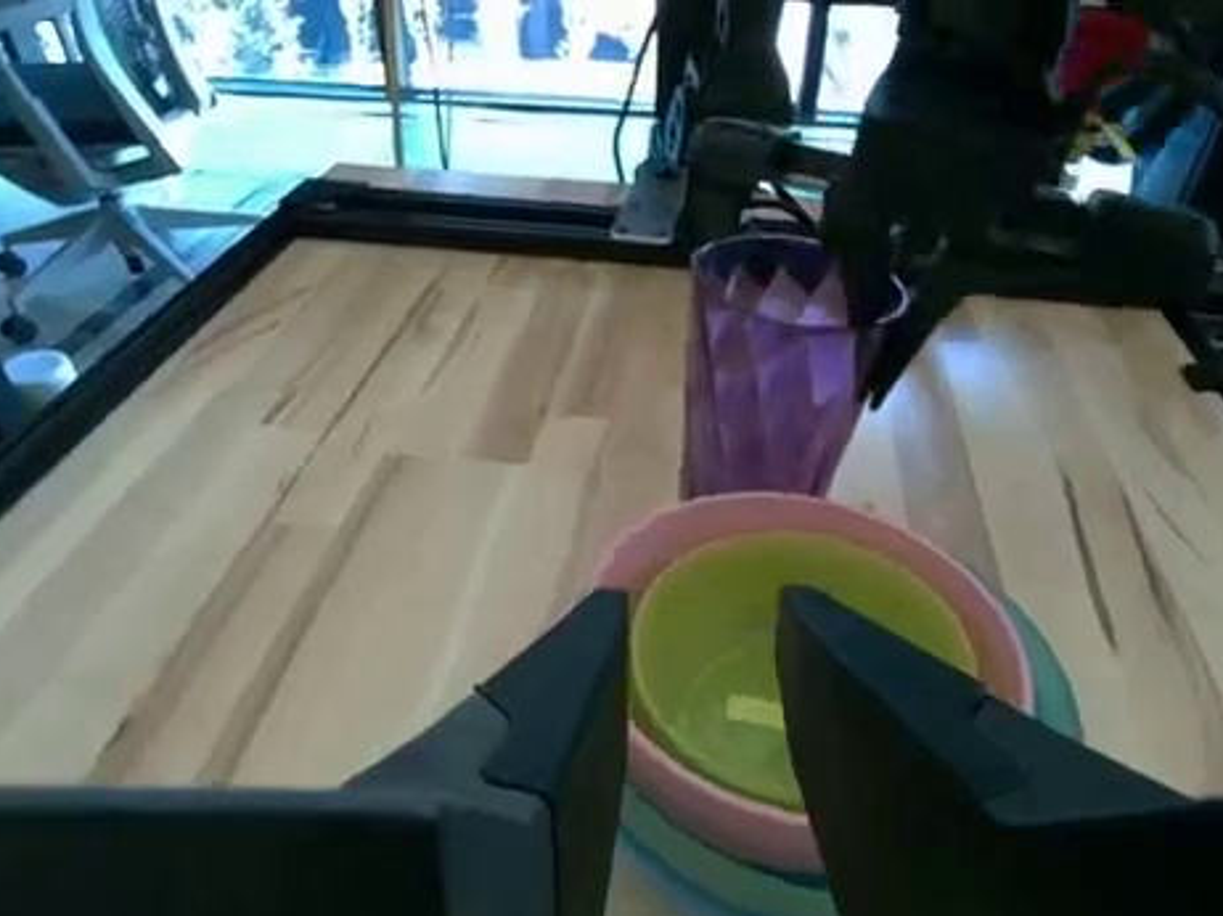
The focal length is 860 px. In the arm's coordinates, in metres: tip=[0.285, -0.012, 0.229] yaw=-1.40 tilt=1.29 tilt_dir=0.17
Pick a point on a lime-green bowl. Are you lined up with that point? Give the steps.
Lime-green bowl: pixel (716, 636)
Where the gripper would land, going straight down: below the picture
Offset right in the picture ≈ 0.028 m
Offset up in the picture ≈ 0.163 m
Picture right, in the arm's axes = (cos(yaw), sin(yaw)) = (cos(-1.40), sin(-1.40)) = (0.170, -0.985)
Picture up, in the arm's axes = (-sin(yaw), cos(yaw)) = (0.985, 0.170)
Move = offset right × picture right + offset up × picture up = 0.028 × (0.170, -0.985) + 0.163 × (0.985, 0.170) = (0.165, 0.000) m
New position = tip + move = (0.285, -0.012) + (0.165, 0.000) = (0.450, -0.012) m
Length of the move = √(0.165² + 0.000²) = 0.165 m
Lined up (within 0.02 m)? 0.165 ≥ 0.02, so no
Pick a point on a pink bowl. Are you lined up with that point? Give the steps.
Pink bowl: pixel (946, 589)
Where the gripper would land, going straight down: below the picture
Offset right in the picture ≈ 0.111 m
Offset up in the picture ≈ 0.159 m
Picture right, in the arm's axes = (cos(yaw), sin(yaw)) = (cos(-1.40), sin(-1.40)) = (0.170, -0.985)
Picture up, in the arm's axes = (-sin(yaw), cos(yaw)) = (0.985, 0.170)
Move = offset right × picture right + offset up × picture up = 0.111 × (0.170, -0.985) + 0.159 × (0.985, 0.170) = (0.175, -0.082) m
New position = tip + move = (0.285, -0.012) + (0.175, -0.082) = (0.460, -0.094) m
Length of the move = √(0.175² + (-0.082)²) = 0.193 m
Lined up (within 0.02 m)? 0.193 ≥ 0.02, so no
